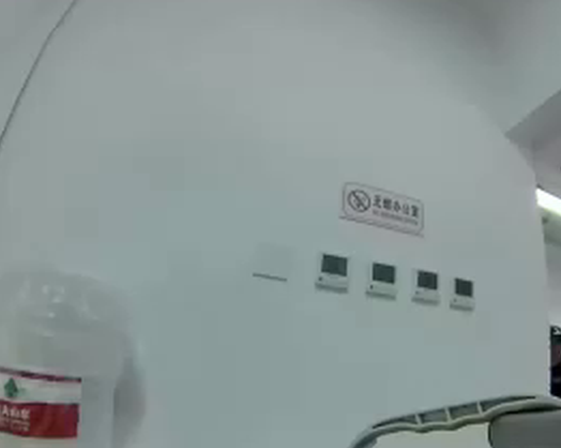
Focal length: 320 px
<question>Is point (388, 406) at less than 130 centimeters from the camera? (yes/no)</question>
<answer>yes</answer>
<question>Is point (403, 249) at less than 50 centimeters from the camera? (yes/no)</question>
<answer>no</answer>
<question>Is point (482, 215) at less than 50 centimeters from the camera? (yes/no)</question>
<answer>no</answer>
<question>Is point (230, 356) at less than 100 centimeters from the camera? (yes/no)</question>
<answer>yes</answer>
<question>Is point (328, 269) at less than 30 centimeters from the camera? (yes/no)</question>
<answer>no</answer>
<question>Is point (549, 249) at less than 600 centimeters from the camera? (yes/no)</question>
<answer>yes</answer>
